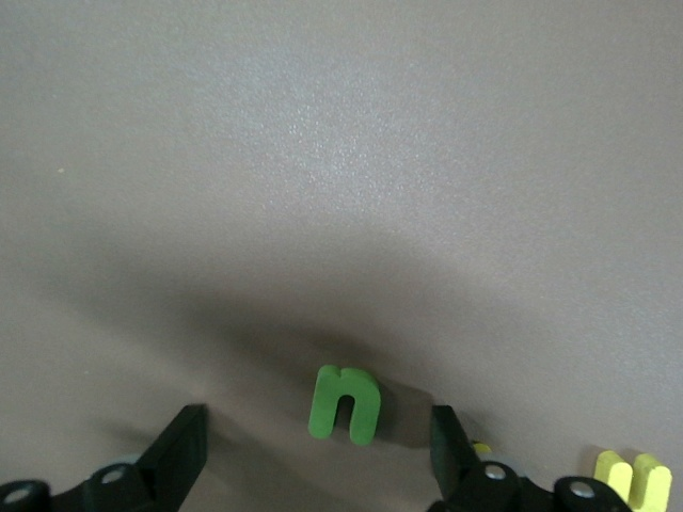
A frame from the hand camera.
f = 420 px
For this image, is pixel (204, 202) less than 30 centimeters away from the camera?
Yes.

Depth reading at pixel (399, 289)?
14.5 centimeters.

What is the distance between the camera and pixel (288, 92)?
13.8 centimeters.

Tell me the distance from the camera to pixel (412, 57).
13.8 centimeters.

Give the depth of pixel (162, 275) relative to the camera.
14.2 centimeters.

Would you say pixel (83, 258) sits under 30 centimeters away from the camera?
Yes.

What's the distance from my viewpoint to pixel (399, 458)?
15.1 centimeters.

